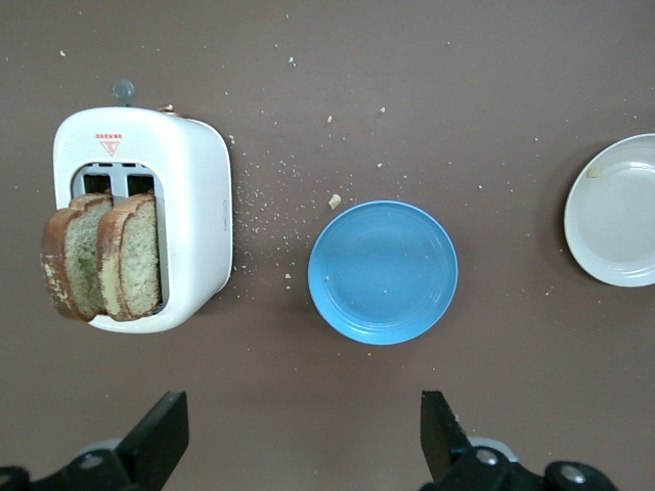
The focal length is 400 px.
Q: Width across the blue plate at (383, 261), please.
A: 19.7 centimeters
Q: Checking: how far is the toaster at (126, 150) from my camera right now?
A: 36.1 centimeters
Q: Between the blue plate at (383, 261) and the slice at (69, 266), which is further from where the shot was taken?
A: The blue plate
